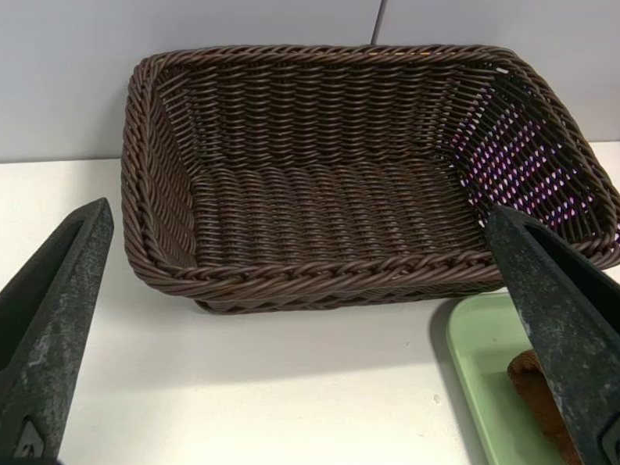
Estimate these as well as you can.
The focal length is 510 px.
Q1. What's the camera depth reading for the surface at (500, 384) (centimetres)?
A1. 34.4

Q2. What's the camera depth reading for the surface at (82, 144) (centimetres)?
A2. 40.8

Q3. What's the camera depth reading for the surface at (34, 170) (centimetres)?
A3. 40.6

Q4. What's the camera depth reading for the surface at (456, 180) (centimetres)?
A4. 44.2

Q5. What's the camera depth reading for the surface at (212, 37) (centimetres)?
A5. 35.4

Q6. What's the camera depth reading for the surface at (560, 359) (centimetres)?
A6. 9.8

